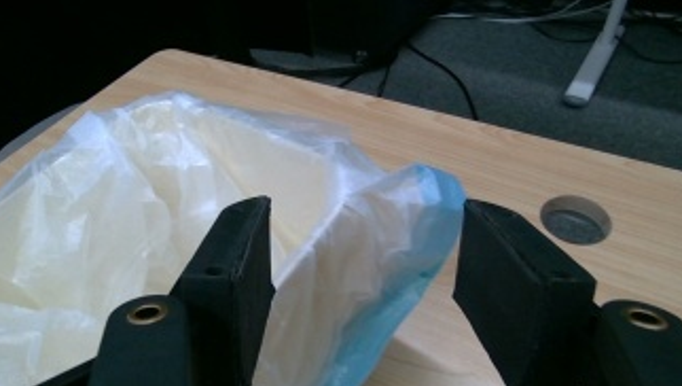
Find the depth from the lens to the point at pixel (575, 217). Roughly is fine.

36cm.

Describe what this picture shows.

Two black gripper fingers are on either side of part of a crumpled, translucent white and blue plastic bag on a wood-look table, with cables on the dark floor behind.

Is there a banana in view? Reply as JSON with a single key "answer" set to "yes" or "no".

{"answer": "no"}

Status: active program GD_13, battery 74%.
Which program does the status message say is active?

The active program is GD_13.

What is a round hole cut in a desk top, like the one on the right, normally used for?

Passing cables through the desk

